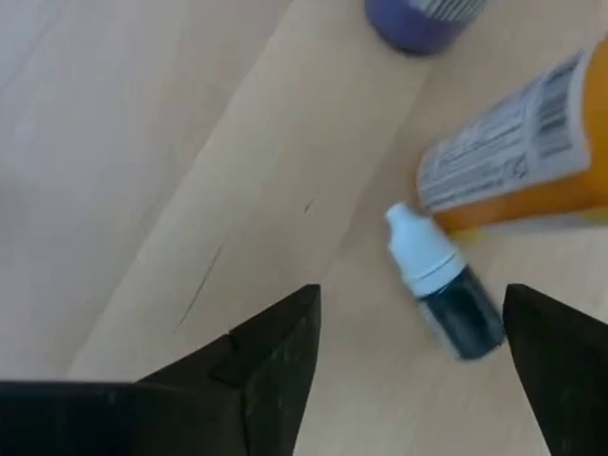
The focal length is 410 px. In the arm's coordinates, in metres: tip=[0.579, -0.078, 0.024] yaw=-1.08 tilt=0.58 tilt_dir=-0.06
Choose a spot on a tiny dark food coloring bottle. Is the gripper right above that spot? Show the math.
Tiny dark food coloring bottle: pixel (440, 278)
Where the gripper would land: (375, 301)
Error right in the image ≈ 0.012 m
Error up in the image ≈ 0.007 m
Image right, in the arm's axes = (cos(yaw), sin(yaw)) = (cos(-1.08), sin(-1.08)) = (0.471, -0.882)
Image up, in the arm's axes = (-sin(yaw), cos(yaw)) = (0.882, 0.471)
Move = error right · image right + error up · image up = 0.012 · (0.471, -0.882) + 0.007 · (0.882, 0.471) = (0.012, -0.007) m
Goal = tip + move = (0.579, -0.078) + (0.012, -0.007) = (0.591, -0.085) m
Length of the move = √(0.012² + (-0.007)²) = 0.014 m
Lined up (within 0.02 m)? 0.014 < 0.02, so yes
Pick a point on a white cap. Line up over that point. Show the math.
White cap: pixel (426, 253)
Where the gripper would land: (375, 301)
Error right in the image ≈ 0.008 m
Error up in the image ≈ 0.014 m
Image right, in the arm's axes = (cos(yaw), sin(yaw)) = (cos(-1.08), sin(-1.08)) = (0.471, -0.882)
Image up, in the arm's axes = (-sin(yaw), cos(yaw)) = (0.882, 0.471)
Move = error right · image right + error up · image up = 0.008 · (0.471, -0.882) + 0.014 · (0.882, 0.471) = (0.016, 0.000) m
Goal = tip + move = (0.579, -0.078) + (0.016, 0.000) = (0.595, -0.078) m
Length of the move = √(0.016² + 0.000²) = 0.016 m
Lined up before moving (within 0.02 m)? 0.016 < 0.02, so yes
